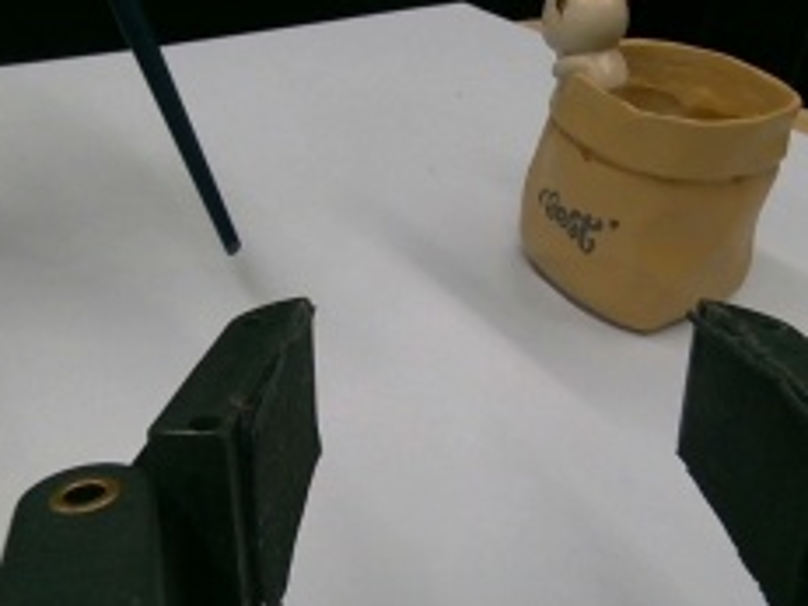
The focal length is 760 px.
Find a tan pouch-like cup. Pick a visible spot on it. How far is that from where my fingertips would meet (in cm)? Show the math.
Where the fingertips would meet: at (495, 373), depth ≈ 11.2 cm
Tan pouch-like cup: at (662, 148), depth ≈ 22.2 cm
Ahead = object depth - fingertip depth = 22.2 - 11.2 = 11.0 cm
Right of the fingertips ≈ 5.8 cm
Down from the fingertips ≈ -5.9 cm
Straight-line distance = √(ahead² + right² + down²) = √(11.0² + 5.8² + (-5.9)²) = 13.8 cm
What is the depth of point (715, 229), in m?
0.24
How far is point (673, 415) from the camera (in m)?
0.23
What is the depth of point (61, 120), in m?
0.38
